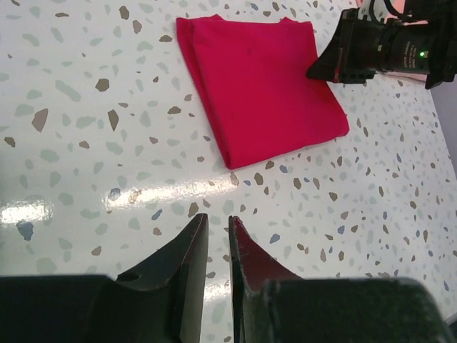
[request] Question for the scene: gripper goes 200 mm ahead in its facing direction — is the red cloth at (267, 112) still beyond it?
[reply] Yes
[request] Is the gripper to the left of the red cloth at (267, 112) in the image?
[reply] Yes
